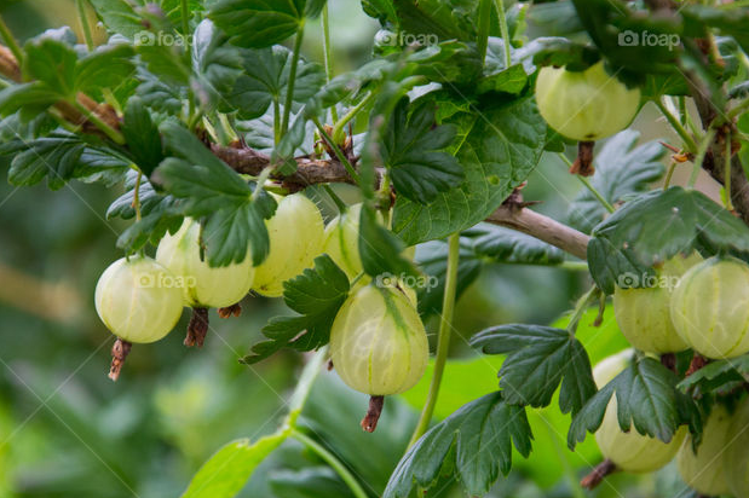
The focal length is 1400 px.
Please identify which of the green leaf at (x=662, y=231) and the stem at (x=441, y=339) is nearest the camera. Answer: green leaf
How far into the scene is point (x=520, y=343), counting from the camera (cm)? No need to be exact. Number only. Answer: 25
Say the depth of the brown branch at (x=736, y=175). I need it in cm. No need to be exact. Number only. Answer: 23
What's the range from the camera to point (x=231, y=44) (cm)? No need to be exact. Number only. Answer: 22
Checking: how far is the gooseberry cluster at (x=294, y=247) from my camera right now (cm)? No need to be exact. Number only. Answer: 23
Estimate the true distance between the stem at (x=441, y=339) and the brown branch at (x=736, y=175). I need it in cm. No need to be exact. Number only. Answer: 6
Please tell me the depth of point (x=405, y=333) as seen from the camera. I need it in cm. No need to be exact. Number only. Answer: 23
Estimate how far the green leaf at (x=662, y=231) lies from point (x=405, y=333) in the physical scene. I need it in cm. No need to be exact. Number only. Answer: 4
